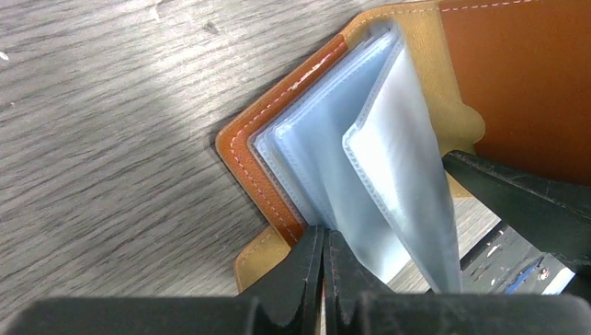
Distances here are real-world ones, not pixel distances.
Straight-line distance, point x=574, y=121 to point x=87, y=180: fifteen centimetres.
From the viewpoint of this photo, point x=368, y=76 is fourteen centimetres away.
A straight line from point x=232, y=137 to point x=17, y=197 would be six centimetres long.
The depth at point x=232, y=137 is twelve centimetres.
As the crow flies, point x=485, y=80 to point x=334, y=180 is six centimetres.
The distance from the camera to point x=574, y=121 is twelve centimetres.
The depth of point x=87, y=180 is eleven centimetres.
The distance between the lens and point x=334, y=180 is fourteen centimetres.
